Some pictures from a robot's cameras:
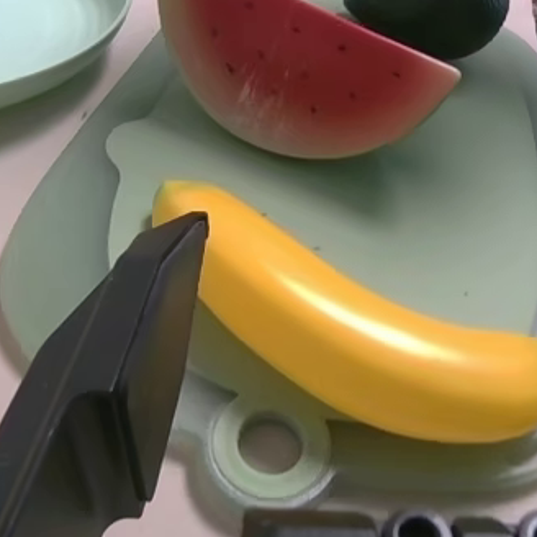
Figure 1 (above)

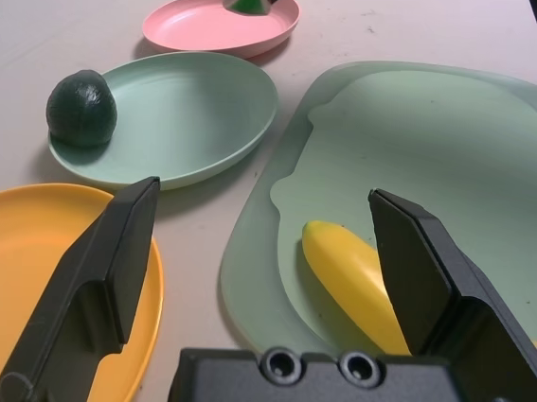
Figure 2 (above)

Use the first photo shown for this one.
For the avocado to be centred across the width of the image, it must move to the left.
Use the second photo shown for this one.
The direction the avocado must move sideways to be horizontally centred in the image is right.
